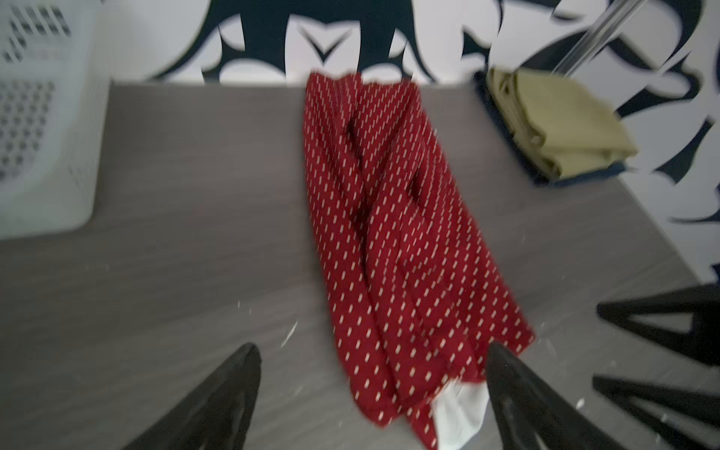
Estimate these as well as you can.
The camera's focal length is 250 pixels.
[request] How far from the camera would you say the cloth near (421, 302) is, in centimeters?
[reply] about 23.9 centimeters
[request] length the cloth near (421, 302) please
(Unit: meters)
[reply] about 0.416 meters
